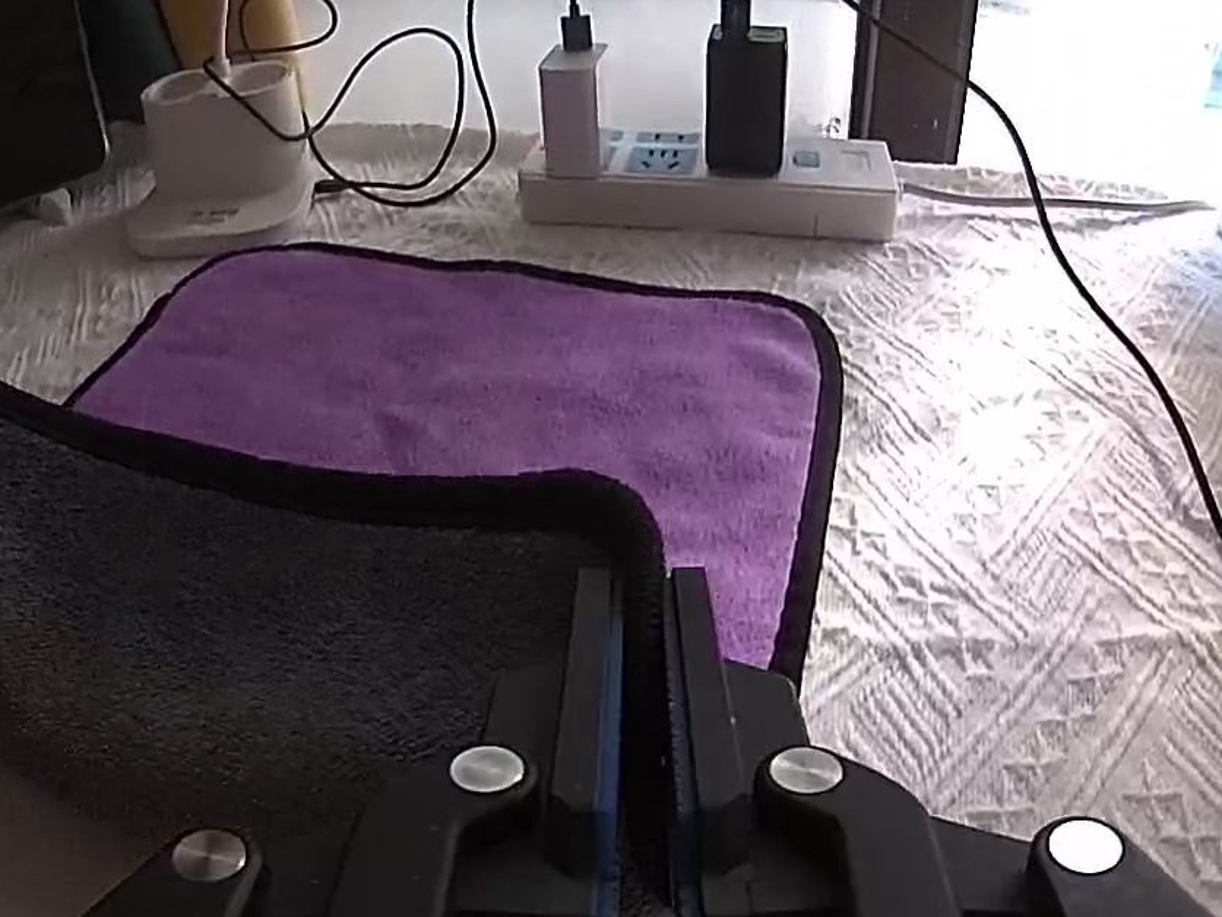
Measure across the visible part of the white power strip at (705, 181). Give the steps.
True span: about 18.7 cm
Edges: (519, 171), (898, 192)
Span in pixels = sqrt((898 - 519)^2 + (192 - 171)^2) = 380 px
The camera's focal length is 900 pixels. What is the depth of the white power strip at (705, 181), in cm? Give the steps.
Distance = focal length * true span / span in pixels = 900 * 18.7 / 380 = 44.3 cm
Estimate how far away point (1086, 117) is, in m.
0.575
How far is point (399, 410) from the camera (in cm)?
31.8
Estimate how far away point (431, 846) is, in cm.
6.7
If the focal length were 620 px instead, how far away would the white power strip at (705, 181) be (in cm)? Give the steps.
Distance = focal length * true span / span in pixels = 620 * 18.7 / 380 = 30.5 cm
